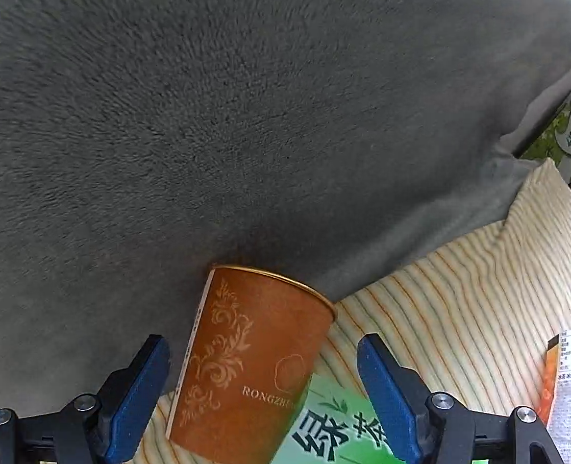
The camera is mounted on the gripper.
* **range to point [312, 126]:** 3.9 inches
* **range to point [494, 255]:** 6.9 inches
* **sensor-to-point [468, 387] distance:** 5.6 inches
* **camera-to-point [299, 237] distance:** 5.6 inches
